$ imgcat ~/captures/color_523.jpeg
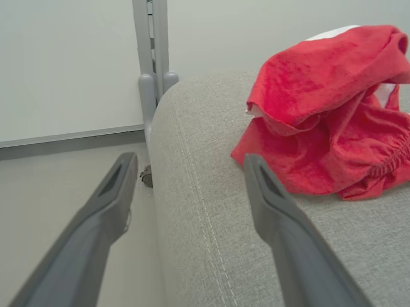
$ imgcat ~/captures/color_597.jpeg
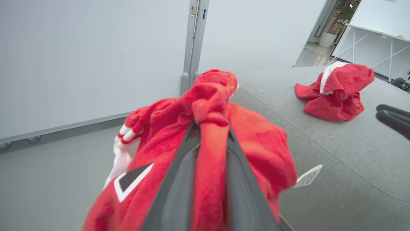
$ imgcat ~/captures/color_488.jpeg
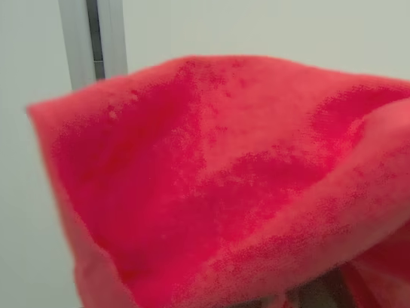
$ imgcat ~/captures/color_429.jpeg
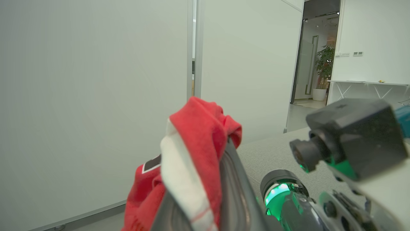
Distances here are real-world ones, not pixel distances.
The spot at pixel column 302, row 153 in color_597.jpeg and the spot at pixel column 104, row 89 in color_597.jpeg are 64.3 centimeters apart.
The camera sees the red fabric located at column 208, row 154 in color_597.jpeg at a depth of 6.8 centimeters.
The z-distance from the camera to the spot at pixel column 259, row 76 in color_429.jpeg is 109.7 centimeters.
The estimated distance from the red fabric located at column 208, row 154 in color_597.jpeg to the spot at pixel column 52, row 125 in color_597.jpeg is 70.4 centimeters.
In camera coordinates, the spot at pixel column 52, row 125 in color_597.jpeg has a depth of 52.5 centimeters.
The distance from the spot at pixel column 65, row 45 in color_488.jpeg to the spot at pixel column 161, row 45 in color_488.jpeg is 14.1 centimeters.
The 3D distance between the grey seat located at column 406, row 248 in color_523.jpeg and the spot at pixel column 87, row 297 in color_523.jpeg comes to 21.7 centimeters.
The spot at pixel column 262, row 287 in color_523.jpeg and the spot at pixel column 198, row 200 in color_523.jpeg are 9.7 centimeters apart.
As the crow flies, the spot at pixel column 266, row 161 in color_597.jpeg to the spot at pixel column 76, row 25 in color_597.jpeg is 58.2 centimeters.
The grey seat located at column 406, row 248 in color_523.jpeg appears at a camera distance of 19.9 centimeters.
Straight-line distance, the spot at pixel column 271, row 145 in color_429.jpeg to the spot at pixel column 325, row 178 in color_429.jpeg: 24.9 centimeters.
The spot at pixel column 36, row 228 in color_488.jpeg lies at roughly 69.8 centimeters from the camera.
